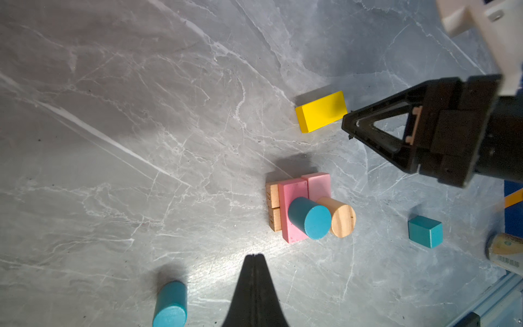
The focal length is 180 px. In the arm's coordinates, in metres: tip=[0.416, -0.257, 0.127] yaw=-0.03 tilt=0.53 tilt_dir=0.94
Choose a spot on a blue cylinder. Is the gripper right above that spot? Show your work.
Blue cylinder: pixel (309, 216)
Going straight down, the gripper lands at: (220, 206)
Offset right in the image ≈ 0.070 m
Offset up in the image ≈ 0.001 m
Image right, in the arm's axes = (cos(yaw), sin(yaw)) = (cos(-0.03), sin(-0.03)) = (1.000, -0.030)
Image up, in the arm's axes = (-sin(yaw), cos(yaw)) = (0.030, 1.000)
Move = offset right × image right + offset up × image up = 0.070 × (1.000, -0.030) + 0.001 × (0.030, 1.000) = (0.070, -0.001) m
Target = tip + move = (0.416, -0.257) + (0.070, -0.001) = (0.486, -0.258) m
Distance to move = √(0.070² + (-0.001)²) = 0.070 m
Lined up (within 0.02 m)? 0.070 ≥ 0.02, so no
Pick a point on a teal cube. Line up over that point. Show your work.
Teal cube: pixel (425, 228)
Going straight down, the gripper lands at: (220, 206)
Offset right in the image ≈ 0.304 m
Offset up in the image ≈ -0.053 m
Image right, in the arm's axes = (cos(yaw), sin(yaw)) = (cos(-0.03), sin(-0.03)) = (1.000, -0.030)
Image up, in the arm's axes = (-sin(yaw), cos(yaw)) = (0.030, 1.000)
Move = offset right × image right + offset up × image up = 0.304 × (1.000, -0.030) + (-0.053) × (0.030, 1.000) = (0.302, -0.062) m
Target = tip + move = (0.416, -0.257) + (0.302, -0.062) = (0.718, -0.319) m
Distance to move = √(0.302² + (-0.062)²) = 0.308 m
Already lined up (within 0.02 m)? 0.308 ≥ 0.02, so no
